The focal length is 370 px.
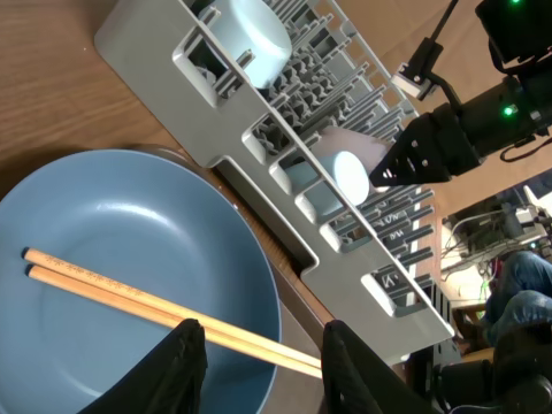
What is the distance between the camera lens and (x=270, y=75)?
43.0 cm

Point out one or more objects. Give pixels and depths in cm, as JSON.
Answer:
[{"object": "chopsticks", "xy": [122, 292], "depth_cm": 23.3}, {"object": "plate", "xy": [99, 231], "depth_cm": 26.4}]

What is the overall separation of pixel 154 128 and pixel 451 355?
47.9cm

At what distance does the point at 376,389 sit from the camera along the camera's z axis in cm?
6.2

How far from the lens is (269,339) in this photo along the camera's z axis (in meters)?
0.27

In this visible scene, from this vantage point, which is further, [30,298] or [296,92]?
[296,92]

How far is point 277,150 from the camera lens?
14.88 inches

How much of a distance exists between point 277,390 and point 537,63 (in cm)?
35.7

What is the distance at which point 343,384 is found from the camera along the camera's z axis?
0.07 meters

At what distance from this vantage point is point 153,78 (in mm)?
346

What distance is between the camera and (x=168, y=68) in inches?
13.22

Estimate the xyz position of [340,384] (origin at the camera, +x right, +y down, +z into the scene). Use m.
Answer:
(0.013, 0.036, 0.076)

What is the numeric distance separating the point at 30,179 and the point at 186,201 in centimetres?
11.8

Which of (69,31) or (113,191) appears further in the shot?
(69,31)

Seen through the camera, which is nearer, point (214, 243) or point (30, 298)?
point (30, 298)

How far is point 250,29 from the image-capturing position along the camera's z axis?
39.1cm

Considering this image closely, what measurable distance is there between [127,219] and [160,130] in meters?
0.12

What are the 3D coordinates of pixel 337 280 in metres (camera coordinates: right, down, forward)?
(0.065, 0.077, 0.400)
